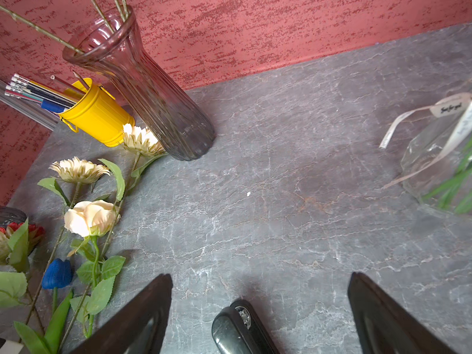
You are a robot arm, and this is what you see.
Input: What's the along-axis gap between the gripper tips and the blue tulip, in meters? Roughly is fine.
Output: 0.16
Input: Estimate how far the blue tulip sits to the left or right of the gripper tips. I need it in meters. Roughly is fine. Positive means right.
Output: -0.34
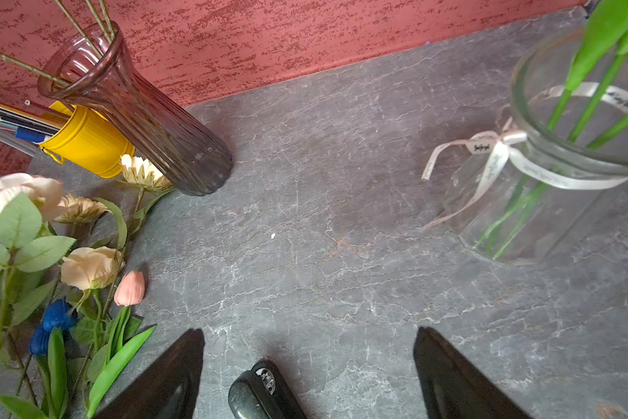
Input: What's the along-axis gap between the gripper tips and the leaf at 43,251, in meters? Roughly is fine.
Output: 0.20
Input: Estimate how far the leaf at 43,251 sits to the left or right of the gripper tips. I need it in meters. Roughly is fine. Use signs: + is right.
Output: -0.34
